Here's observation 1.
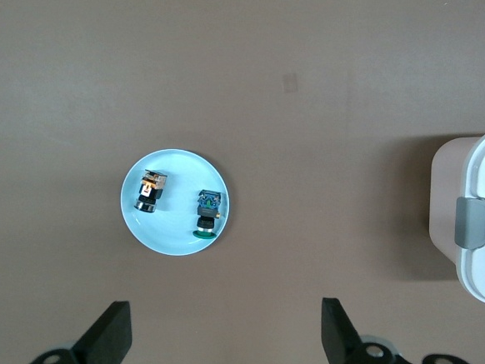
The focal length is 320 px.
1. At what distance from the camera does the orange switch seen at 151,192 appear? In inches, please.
20.5
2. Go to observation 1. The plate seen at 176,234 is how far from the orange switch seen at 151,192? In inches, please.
3.7
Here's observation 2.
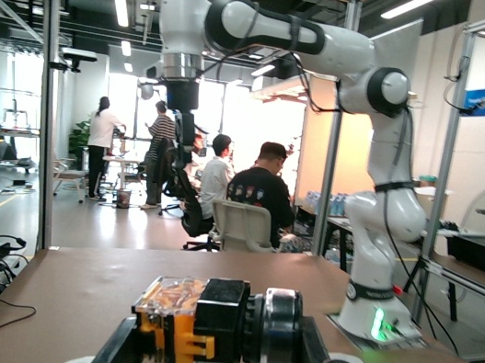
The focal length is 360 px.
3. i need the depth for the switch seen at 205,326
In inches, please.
5.2
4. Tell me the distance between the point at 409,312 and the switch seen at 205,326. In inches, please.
40.5
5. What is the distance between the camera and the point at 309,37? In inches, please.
29.9
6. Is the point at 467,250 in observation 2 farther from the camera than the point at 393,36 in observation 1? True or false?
true
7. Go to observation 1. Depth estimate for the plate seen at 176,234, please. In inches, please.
22.3
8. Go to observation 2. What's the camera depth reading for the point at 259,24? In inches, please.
27.5
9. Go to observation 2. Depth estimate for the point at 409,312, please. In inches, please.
38.7
